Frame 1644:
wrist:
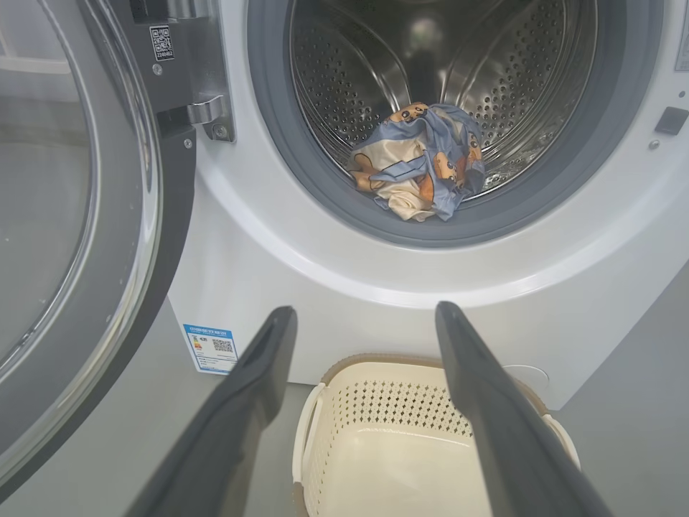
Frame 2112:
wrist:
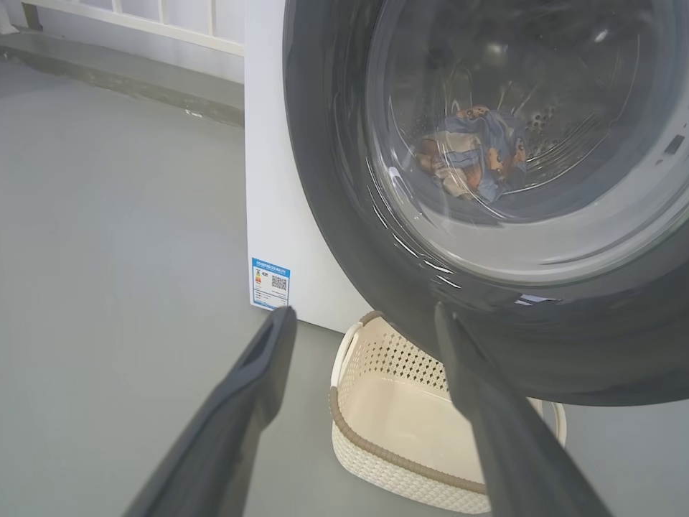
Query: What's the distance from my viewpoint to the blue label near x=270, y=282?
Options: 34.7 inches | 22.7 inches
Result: 22.7 inches
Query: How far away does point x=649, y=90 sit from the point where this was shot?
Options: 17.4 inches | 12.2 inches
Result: 12.2 inches
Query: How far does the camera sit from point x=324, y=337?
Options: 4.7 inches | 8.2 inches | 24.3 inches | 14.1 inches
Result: 24.3 inches
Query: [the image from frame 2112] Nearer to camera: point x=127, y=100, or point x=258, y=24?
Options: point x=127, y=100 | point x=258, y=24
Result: point x=258, y=24
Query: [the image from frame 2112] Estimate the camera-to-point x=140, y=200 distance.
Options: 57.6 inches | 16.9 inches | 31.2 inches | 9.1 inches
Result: 31.2 inches
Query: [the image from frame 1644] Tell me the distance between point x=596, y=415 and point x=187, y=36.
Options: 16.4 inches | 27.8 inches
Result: 27.8 inches
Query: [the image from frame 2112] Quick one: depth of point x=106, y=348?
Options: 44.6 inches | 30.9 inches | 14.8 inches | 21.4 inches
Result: 21.4 inches
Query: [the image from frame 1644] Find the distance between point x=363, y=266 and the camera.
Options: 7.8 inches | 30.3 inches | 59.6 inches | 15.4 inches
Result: 15.4 inches
